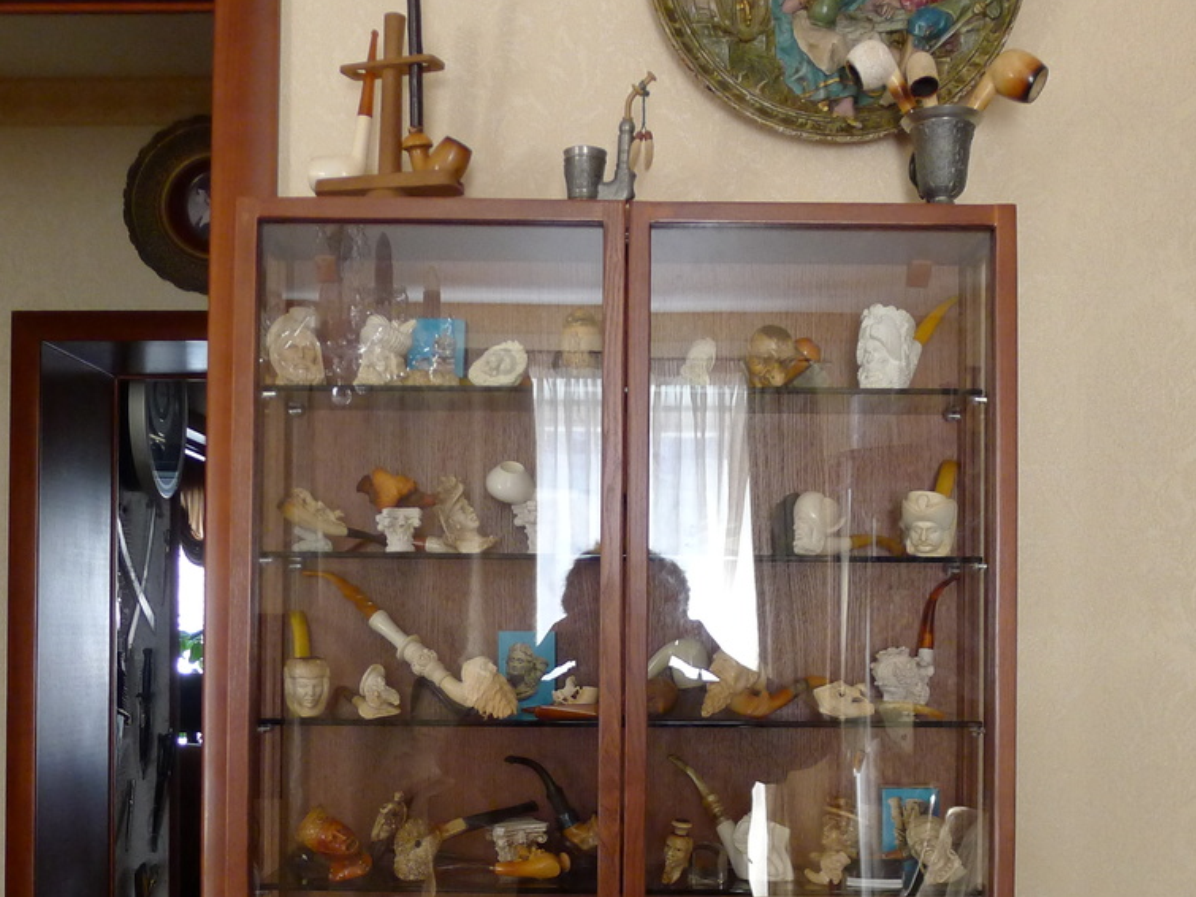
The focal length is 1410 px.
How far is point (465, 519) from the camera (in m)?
1.114
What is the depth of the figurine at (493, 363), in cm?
113.5
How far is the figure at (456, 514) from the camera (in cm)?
113.5
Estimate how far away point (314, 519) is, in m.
1.198
